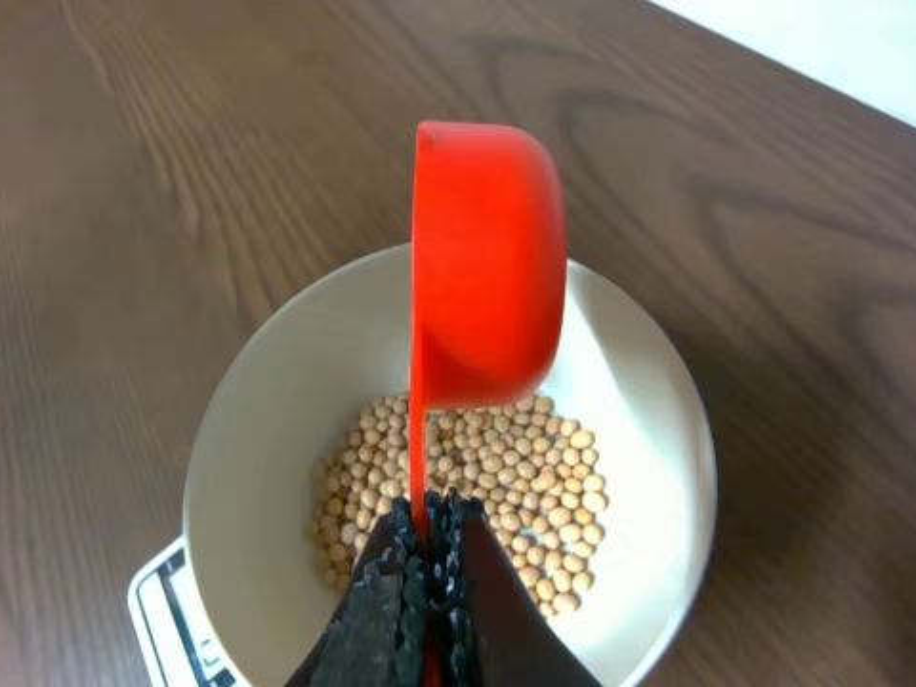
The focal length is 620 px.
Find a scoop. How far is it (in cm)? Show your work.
Location: (489, 254)
Edge pixels: (413, 329), (558, 332)
Size in pixels = sqrt((558 - 413)**2 + (332 - 329)**2) = 145 px
Real size ~ 2.6 cm
Distance from the camera = focal length * real size / size in pixels = 620 * 2.6 / 145 = 11.1 cm
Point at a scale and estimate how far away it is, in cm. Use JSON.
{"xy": [184, 655], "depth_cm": 26.9}
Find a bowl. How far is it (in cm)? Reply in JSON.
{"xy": [319, 361], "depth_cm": 25.4}
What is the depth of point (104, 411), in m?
0.370
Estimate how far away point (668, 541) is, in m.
0.172
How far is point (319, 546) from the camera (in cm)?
24.7
